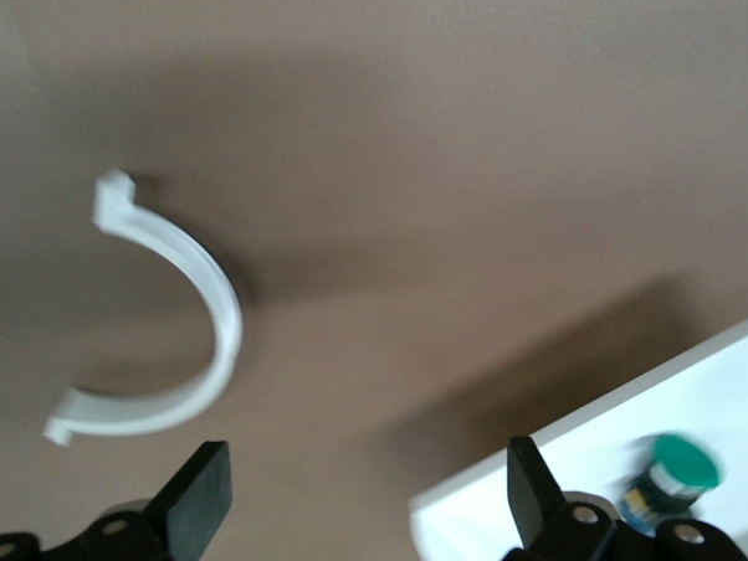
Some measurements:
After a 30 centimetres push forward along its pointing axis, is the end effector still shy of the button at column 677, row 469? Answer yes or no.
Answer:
no
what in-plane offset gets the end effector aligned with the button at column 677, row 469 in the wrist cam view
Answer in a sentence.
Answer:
The lateral and vertical move bringing the gripper in line with the button at column 677, row 469 is 18 centimetres to the right and 7 centimetres down.
